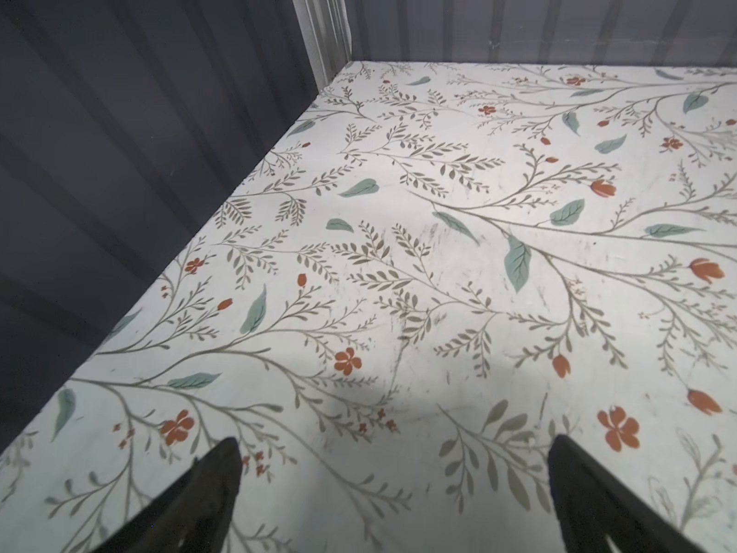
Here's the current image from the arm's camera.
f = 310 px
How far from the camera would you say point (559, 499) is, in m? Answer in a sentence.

Point (559, 499) has a depth from the camera of 0.084 m.

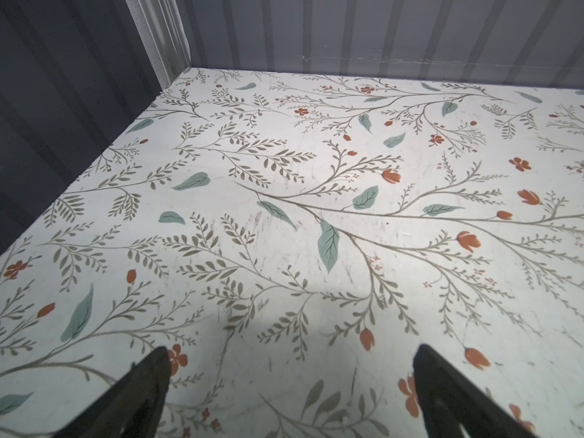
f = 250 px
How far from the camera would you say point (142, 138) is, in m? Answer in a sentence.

Point (142, 138) has a depth from the camera of 0.260 m.

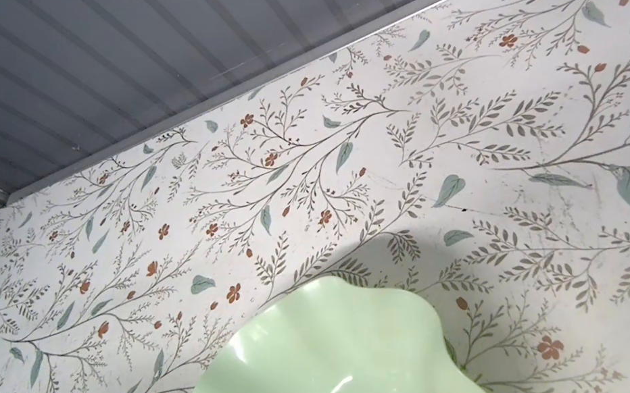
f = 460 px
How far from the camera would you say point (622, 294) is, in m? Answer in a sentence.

Point (622, 294) has a depth from the camera of 0.252 m.

